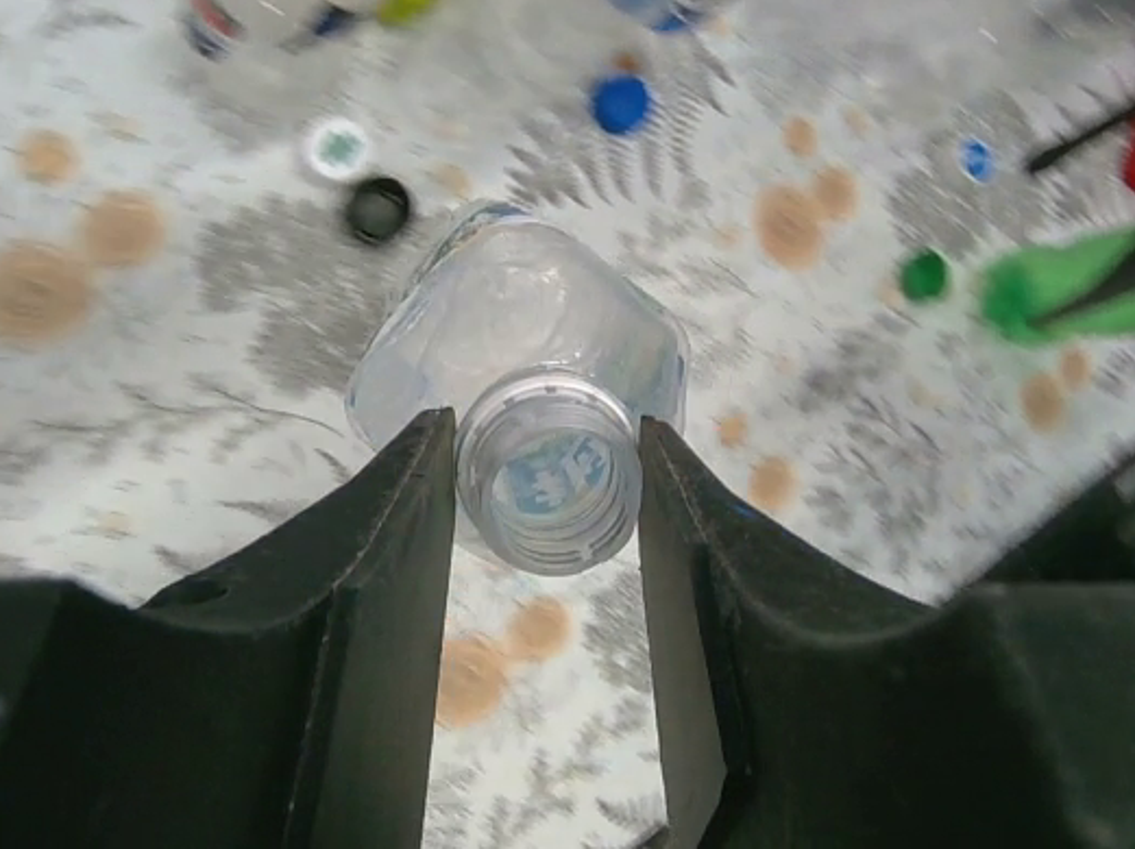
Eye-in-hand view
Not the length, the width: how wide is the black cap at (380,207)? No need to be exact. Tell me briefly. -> roughly 0.03 meters
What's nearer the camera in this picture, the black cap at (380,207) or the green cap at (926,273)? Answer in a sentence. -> The black cap sits closer.
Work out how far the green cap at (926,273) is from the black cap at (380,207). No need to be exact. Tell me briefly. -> About 0.32 meters apart.
